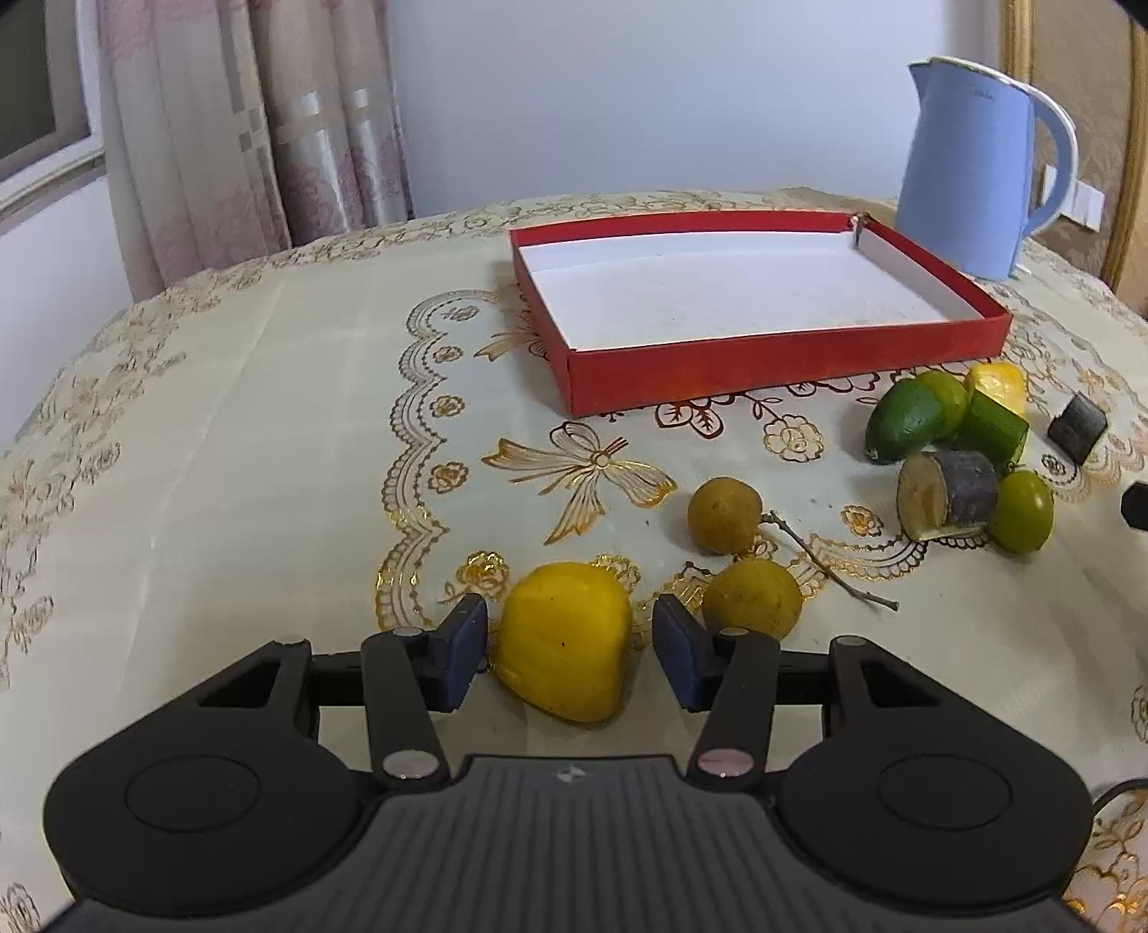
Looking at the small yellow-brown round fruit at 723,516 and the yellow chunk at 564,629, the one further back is the small yellow-brown round fruit.
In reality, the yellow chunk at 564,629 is 0.04m wide.
